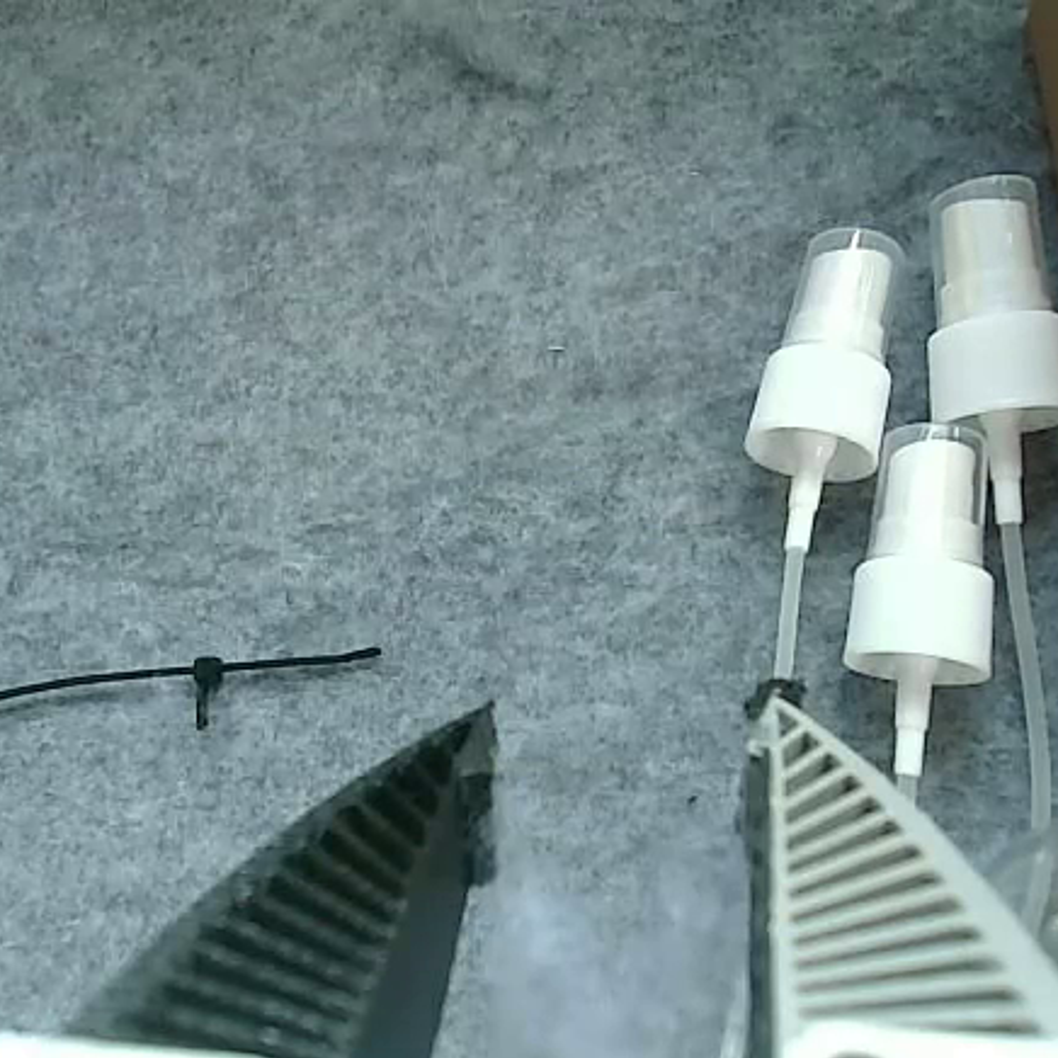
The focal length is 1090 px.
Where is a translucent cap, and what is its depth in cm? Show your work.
Pixel: (852, 265)
Edges: (802, 280), (889, 300)
Span in the image = sqrt((889 - 802)^2 + (300 - 280)^2) = 89 px
Actual span ≈ 1.5 cm
Distance from the camera = focal length * actual span / span in the image = 1090 * 1.5 / 89 = 18.4 cm
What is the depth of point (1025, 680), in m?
0.185
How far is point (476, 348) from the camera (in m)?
0.218
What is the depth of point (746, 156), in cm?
21.6
